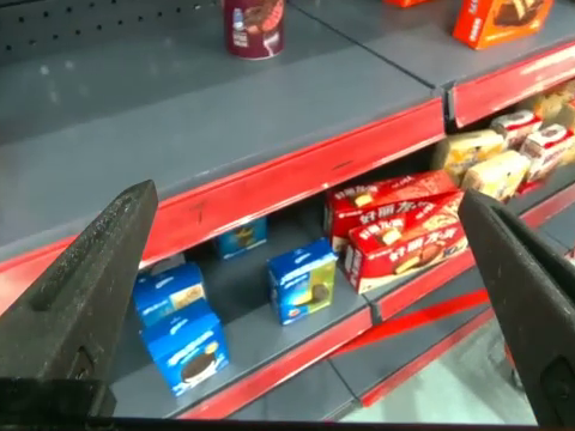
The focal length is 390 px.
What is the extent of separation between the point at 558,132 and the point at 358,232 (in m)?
0.484

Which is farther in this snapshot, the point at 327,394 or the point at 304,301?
the point at 327,394

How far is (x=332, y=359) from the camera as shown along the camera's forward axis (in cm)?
97.7

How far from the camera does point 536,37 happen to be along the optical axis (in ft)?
1.538

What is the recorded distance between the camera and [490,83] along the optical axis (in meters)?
0.410

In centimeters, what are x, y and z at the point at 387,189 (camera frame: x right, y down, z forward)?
(17.4, -4.5, 70.7)

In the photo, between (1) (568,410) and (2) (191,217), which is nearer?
(1) (568,410)

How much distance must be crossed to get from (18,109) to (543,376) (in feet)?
1.428

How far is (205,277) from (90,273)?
634 millimetres

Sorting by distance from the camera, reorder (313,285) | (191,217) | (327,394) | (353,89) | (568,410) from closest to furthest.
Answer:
(568,410)
(191,217)
(353,89)
(313,285)
(327,394)

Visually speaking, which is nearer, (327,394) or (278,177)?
(278,177)

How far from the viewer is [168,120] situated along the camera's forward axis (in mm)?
351

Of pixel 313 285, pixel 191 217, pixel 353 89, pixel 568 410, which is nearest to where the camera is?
pixel 568 410

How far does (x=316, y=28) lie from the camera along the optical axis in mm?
484

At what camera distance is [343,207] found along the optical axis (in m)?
0.678

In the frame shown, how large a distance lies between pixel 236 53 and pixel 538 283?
40.2cm

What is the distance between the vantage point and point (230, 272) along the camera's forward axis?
0.711m

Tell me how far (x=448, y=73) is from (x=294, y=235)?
1.427ft

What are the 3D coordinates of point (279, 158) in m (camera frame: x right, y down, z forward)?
(-0.007, -0.045, 0.317)

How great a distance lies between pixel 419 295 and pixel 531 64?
434 mm

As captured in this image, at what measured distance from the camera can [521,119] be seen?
2.662ft

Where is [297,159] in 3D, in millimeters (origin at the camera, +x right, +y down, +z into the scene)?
(7, -45, 324)

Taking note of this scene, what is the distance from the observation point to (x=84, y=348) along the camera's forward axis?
8.0 centimetres
